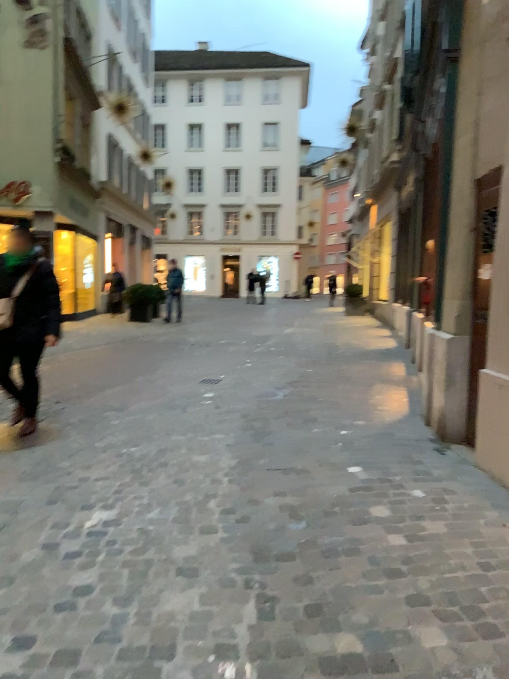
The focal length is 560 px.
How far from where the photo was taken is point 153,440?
166 inches

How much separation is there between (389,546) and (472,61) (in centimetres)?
313

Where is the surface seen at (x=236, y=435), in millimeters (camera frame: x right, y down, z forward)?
(-135, 796, 4363)

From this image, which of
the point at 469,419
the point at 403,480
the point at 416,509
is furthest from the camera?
the point at 469,419

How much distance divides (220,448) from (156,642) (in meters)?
2.13

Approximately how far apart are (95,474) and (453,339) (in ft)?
8.58

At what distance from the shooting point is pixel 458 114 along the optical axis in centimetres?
394

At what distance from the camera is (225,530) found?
2.73 metres

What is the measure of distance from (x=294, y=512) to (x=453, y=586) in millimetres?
930

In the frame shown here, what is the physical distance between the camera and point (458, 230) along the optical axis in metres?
3.95

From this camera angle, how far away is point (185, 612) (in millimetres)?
2072

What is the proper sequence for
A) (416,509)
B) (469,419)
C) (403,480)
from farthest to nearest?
(469,419), (403,480), (416,509)

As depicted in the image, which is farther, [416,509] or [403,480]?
[403,480]

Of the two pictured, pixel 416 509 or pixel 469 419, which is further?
pixel 469 419

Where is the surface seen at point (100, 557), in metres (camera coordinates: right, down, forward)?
(-0.68, 0.99, 2.50)

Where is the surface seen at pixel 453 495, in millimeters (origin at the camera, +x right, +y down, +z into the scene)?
(1080, 886, 3049)

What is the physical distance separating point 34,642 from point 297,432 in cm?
273

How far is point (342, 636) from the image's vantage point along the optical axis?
6.30 ft

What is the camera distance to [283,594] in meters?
2.18

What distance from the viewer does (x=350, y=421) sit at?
15.3ft

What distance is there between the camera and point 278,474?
348 centimetres

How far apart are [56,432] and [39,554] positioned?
2019 millimetres
